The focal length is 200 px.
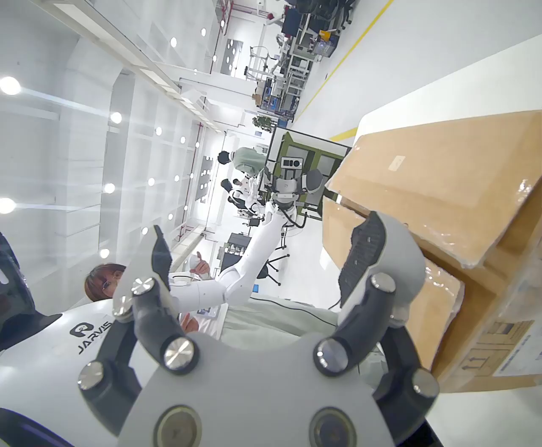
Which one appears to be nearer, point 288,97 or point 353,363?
point 353,363

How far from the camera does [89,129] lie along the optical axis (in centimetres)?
362.5

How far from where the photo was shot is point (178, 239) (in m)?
6.427

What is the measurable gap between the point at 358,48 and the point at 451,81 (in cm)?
300.1

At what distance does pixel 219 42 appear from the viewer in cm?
560.4

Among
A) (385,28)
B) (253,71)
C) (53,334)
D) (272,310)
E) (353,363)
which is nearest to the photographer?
(353,363)

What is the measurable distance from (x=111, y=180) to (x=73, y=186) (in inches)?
29.97

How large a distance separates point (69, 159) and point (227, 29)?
210.22 inches

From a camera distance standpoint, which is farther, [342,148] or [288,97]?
[288,97]

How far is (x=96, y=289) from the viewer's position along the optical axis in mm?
852

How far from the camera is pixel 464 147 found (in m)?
0.164

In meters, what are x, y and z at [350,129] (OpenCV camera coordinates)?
(1.005, -1.012, 2.267)

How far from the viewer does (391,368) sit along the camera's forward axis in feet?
0.216

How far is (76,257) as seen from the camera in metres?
3.986

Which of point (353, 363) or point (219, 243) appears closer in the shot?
point (353, 363)

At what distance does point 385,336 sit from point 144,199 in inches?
236.46

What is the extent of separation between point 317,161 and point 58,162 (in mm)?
4269

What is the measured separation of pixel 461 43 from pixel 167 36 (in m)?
5.418

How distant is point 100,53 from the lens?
11.042ft

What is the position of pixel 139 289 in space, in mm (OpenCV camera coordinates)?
(-49, 28, 79)

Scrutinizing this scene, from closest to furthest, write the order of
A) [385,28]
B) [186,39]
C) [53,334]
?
[53,334] < [385,28] < [186,39]

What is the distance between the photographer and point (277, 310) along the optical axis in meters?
0.958

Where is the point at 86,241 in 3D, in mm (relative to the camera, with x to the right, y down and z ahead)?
(-3681, 492, 4118)
